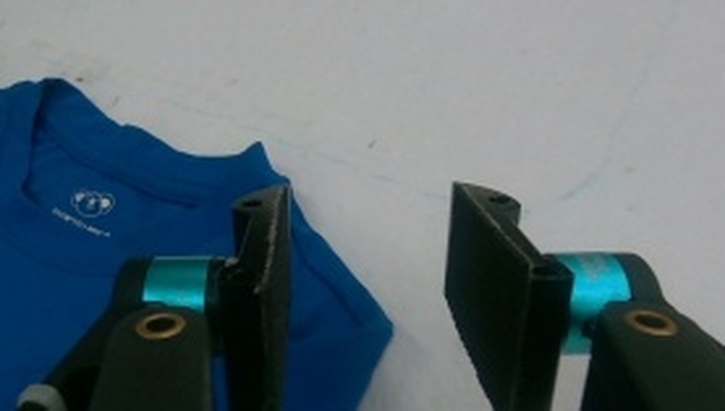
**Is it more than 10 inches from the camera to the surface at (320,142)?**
no

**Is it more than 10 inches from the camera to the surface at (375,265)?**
no

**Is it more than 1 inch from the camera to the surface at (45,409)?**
yes

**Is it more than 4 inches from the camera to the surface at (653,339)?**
no

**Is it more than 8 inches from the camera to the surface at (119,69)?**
yes

